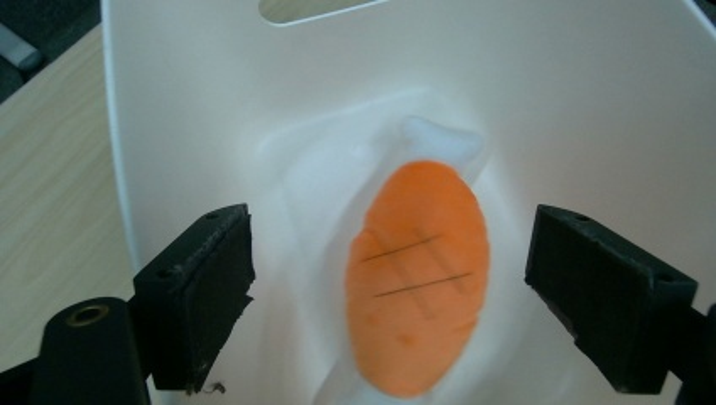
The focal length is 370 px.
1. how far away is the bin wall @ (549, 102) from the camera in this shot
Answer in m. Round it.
roughly 0.21 meters
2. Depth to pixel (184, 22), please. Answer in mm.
roughly 155 millimeters
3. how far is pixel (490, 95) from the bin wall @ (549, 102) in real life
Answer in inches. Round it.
roughly 2 inches
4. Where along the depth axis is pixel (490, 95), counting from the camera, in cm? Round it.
roughly 25 centimeters
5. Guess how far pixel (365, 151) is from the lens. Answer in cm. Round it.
roughly 26 centimeters
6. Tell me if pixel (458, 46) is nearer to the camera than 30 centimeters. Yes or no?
yes
